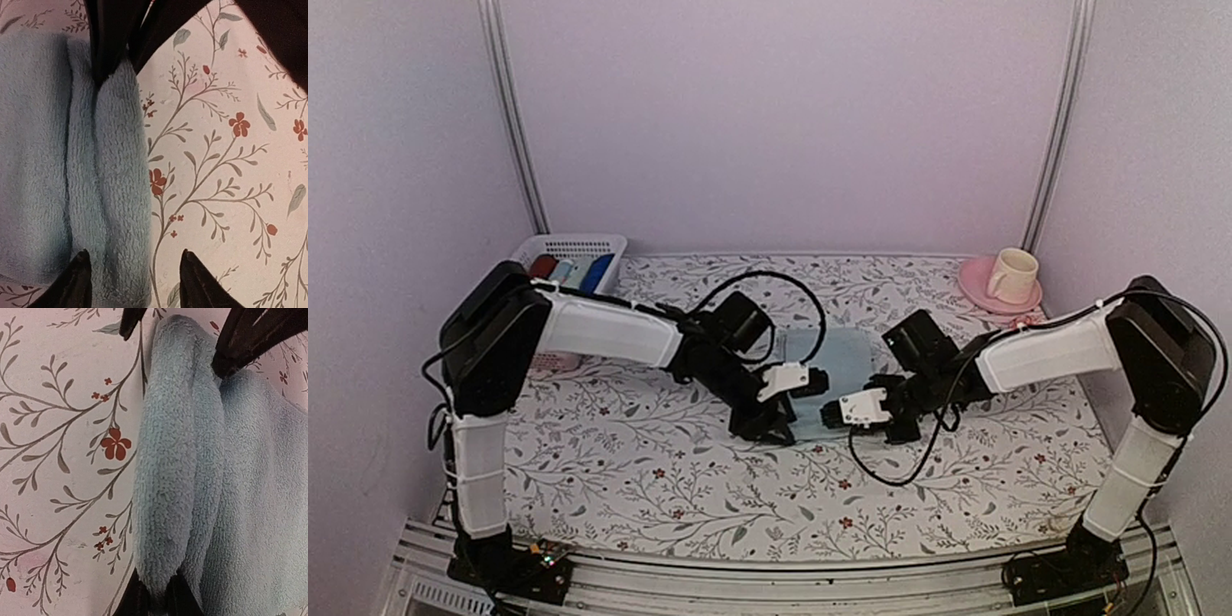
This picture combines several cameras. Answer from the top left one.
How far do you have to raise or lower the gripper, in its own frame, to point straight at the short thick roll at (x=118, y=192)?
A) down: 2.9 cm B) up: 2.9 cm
B
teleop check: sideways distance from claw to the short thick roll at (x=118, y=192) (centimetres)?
left: 0.8 cm
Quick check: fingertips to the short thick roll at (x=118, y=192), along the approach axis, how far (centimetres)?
1.6 cm
